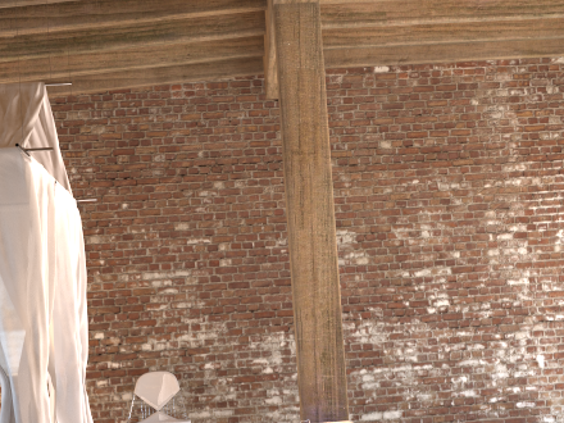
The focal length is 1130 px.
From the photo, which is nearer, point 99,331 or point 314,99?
point 314,99

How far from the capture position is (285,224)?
381 inches

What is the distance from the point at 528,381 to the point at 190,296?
9.82 feet

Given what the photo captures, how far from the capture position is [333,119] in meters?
9.83

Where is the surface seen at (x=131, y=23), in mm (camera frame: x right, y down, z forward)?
(-1113, -1382, 8616)

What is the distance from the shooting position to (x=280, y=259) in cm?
964

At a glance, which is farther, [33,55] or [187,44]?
[187,44]

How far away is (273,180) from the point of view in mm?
9730

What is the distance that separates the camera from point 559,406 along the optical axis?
9.54 m

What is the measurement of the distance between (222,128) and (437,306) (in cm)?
240

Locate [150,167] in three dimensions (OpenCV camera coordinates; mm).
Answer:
(-1105, -366, 9712)

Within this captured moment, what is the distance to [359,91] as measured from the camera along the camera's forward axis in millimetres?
9869

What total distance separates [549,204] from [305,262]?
3.55 m

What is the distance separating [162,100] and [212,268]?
1.49m

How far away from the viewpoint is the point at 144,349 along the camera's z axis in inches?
374

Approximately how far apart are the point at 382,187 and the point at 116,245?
7.59 feet

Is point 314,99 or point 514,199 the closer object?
point 314,99

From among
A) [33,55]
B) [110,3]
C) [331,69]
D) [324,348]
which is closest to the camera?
[324,348]

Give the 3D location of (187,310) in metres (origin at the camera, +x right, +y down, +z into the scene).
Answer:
(-0.79, 0.84, 9.56)

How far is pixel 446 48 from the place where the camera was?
32.4 feet

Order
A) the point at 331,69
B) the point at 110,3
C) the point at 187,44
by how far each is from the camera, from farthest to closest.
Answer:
1. the point at 331,69
2. the point at 187,44
3. the point at 110,3

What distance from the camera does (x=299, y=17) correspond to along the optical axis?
7.22 meters

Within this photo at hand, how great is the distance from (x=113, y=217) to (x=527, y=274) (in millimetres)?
3576
